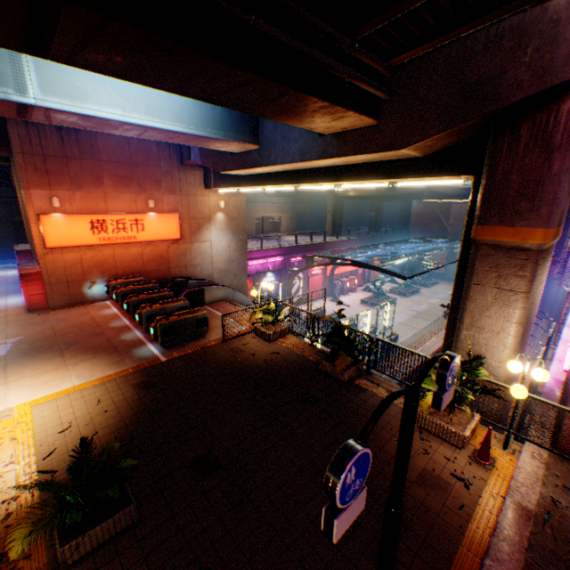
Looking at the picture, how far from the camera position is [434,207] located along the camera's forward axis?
46.2 m

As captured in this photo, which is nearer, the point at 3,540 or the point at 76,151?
the point at 3,540

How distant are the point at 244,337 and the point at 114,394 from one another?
4996 mm

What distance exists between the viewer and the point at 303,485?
18.5 feet

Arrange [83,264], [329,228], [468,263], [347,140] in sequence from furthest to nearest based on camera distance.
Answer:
[329,228]
[83,264]
[347,140]
[468,263]

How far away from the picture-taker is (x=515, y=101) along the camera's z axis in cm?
590

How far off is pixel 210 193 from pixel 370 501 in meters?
18.2

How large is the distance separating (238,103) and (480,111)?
5.51 metres

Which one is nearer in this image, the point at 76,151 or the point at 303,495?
the point at 303,495

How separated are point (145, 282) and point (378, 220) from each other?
5319 cm

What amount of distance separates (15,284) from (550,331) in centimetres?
3134

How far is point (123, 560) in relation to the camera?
442 cm

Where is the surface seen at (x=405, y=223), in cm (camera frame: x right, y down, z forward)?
(2908, -1492, 6869)

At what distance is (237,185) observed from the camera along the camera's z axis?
52.3 feet

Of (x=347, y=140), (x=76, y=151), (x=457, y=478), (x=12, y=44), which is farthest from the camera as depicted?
(x=76, y=151)

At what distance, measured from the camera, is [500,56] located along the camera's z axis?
19.5 ft

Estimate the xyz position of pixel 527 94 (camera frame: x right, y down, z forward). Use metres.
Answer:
(4.90, -3.84, 5.75)

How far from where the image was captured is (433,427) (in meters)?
6.88

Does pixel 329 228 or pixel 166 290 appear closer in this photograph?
pixel 166 290

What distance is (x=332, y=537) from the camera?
2.63 metres

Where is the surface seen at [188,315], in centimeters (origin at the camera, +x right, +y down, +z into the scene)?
(-379, 121, 1118)

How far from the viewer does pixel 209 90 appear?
19.8 feet

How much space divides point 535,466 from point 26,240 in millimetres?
46652
